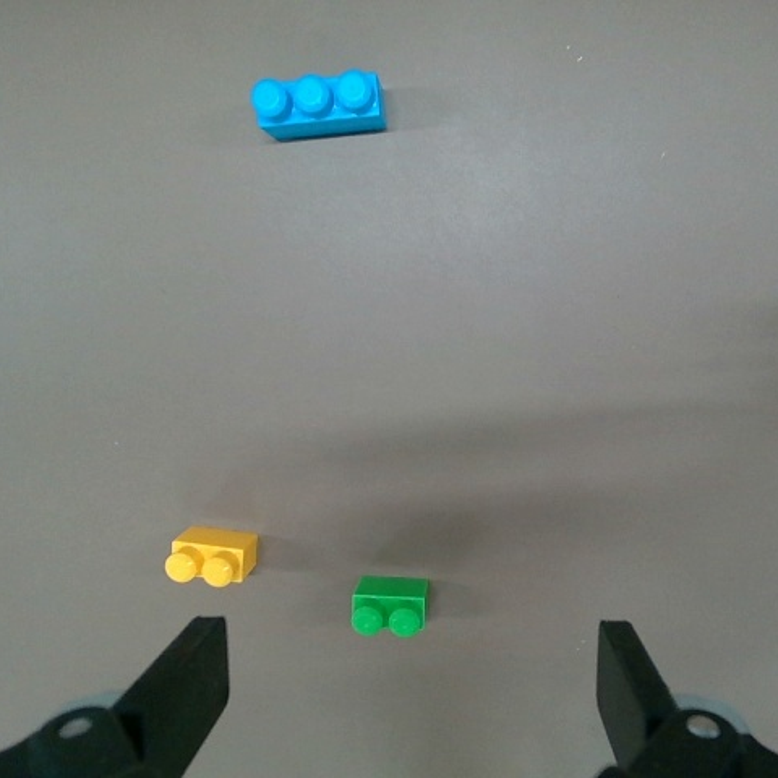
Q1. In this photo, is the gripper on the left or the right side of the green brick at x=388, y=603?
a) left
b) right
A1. b)

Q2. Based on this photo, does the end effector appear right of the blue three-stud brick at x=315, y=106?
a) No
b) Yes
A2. b)

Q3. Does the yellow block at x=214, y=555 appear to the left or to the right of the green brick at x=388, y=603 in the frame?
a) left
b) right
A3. a)

